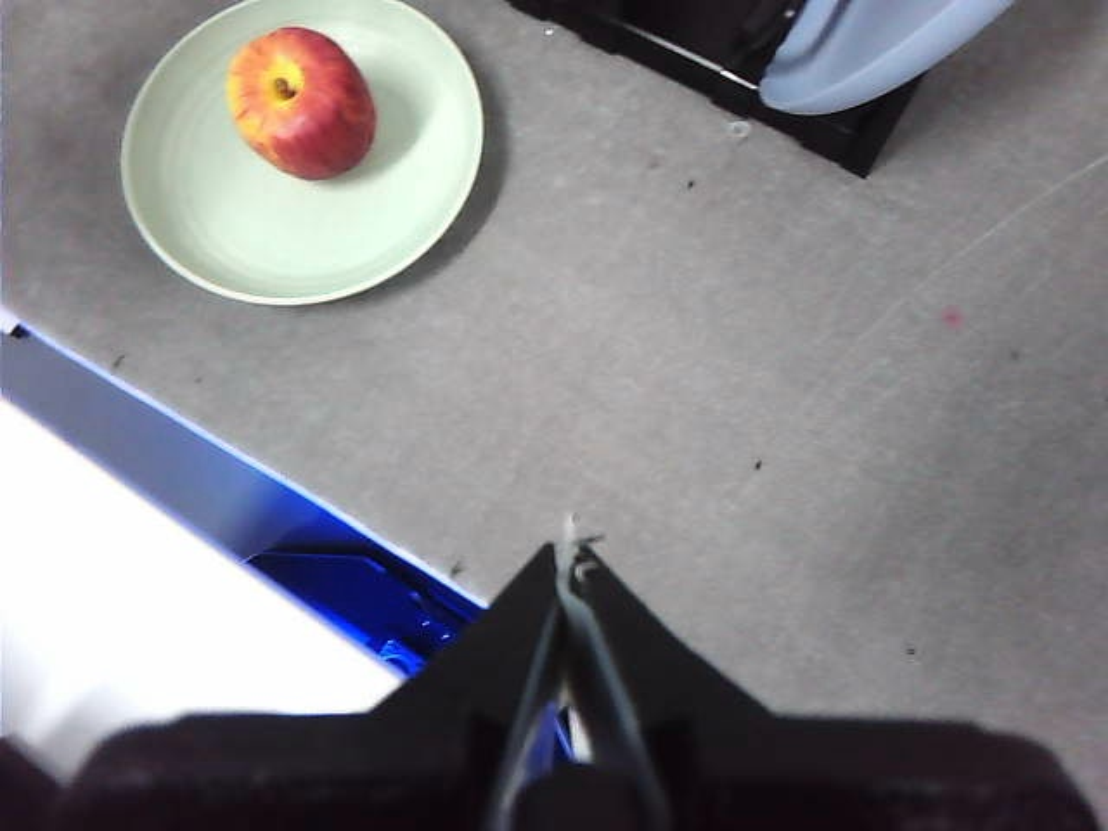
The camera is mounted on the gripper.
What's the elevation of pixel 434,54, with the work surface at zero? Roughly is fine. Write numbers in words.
Two centimetres

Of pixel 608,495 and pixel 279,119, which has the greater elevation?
Pixel 279,119

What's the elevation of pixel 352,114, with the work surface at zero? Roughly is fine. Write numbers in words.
Five centimetres

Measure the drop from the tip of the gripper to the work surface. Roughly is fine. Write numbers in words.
Twenty-six centimetres

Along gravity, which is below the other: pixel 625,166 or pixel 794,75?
Pixel 625,166

